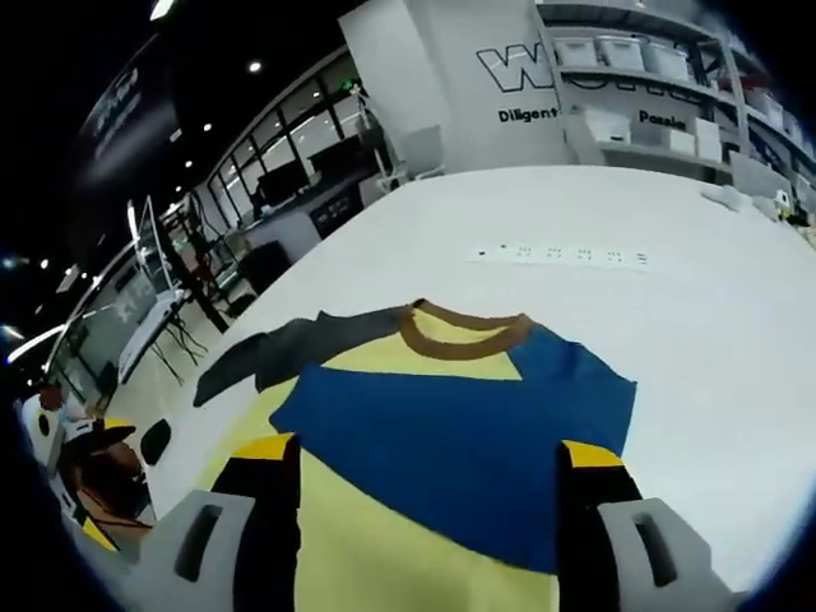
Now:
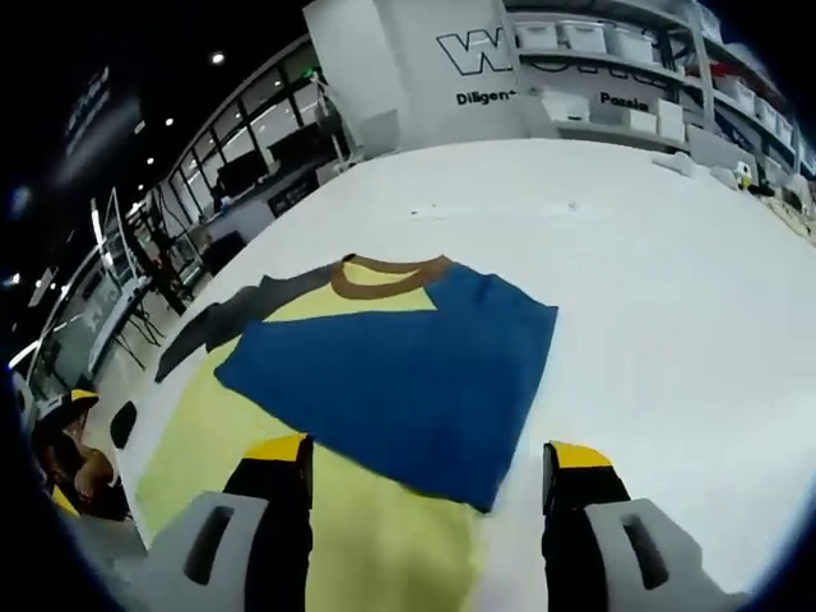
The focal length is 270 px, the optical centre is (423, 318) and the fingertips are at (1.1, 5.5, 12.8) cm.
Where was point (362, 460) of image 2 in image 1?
[441, 532]
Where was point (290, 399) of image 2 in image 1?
[355, 457]
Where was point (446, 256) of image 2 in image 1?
[527, 315]
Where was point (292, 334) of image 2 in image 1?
[358, 387]
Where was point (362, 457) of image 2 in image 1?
[439, 526]
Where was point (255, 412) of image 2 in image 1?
[319, 470]
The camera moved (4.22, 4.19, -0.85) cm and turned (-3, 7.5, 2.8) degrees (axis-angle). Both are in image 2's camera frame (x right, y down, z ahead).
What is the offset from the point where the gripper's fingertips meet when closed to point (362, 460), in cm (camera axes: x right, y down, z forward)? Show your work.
In image 1: (441, 532)
Lens distortion: too large to triangulate
Estimated depth: about 14.4 cm
Right of the camera: about -3.7 cm
Down from the camera: about 8.6 cm
Offset = (right, down, depth) - fingertips = (-3.7, 8.6, 14.4) - (1.1, 5.5, 12.8) = (-4.8, 3.1, 1.6) cm
Between the fingers? no
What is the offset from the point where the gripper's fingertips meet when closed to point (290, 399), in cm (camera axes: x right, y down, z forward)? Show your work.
In image 1: (355, 457)
Lens distortion: too large to triangulate
Estimated depth: about 18.8 cm
Right of the camera: about -10.5 cm
Down from the camera: about 6.4 cm
Offset = (right, down, depth) - fingertips = (-10.5, 6.4, 18.8) - (1.1, 5.5, 12.8) = (-11.6, 0.9, 6.0) cm
Between the fingers? no
